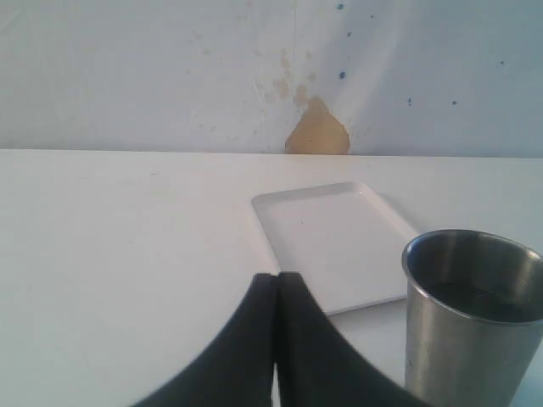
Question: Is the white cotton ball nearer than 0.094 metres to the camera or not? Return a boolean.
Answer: Not in the image.

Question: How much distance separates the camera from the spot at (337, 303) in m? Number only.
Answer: 0.417

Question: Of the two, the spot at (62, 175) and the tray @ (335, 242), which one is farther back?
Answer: spot at (62, 175)

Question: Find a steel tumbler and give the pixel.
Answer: (471, 318)

